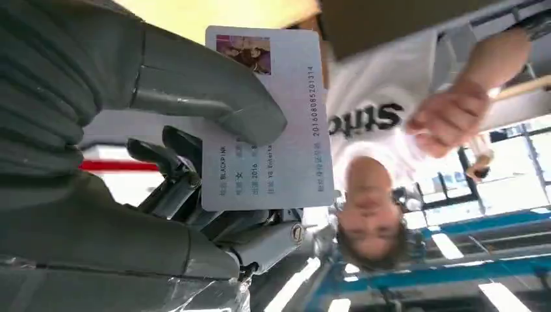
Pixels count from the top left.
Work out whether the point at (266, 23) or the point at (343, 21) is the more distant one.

the point at (266, 23)

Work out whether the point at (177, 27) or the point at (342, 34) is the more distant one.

the point at (177, 27)

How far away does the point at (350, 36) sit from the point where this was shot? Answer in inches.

7.8 inches

